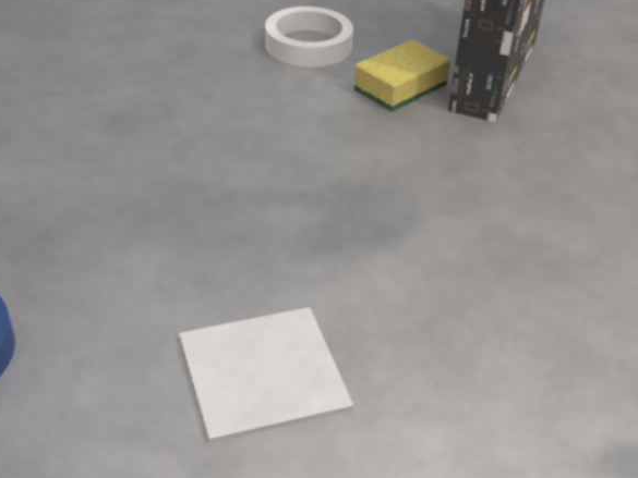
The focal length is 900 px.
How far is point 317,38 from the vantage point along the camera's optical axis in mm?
1058

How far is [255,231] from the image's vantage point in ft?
2.57

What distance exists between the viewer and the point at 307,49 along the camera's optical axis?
3.257 feet

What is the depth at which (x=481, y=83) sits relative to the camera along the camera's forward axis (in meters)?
0.91

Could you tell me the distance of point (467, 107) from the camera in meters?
0.93

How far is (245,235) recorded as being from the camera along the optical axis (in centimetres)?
77.7

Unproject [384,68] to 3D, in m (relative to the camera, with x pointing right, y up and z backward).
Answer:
(0.069, 0.179, -0.946)

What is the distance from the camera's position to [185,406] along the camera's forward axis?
63.0 cm

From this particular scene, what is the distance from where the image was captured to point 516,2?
84.8 centimetres

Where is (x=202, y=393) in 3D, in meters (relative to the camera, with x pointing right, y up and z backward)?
(-0.083, -0.110, -0.633)

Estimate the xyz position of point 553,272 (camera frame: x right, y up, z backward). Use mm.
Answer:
(198, -29, -755)

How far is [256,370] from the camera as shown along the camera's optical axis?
2.138 ft
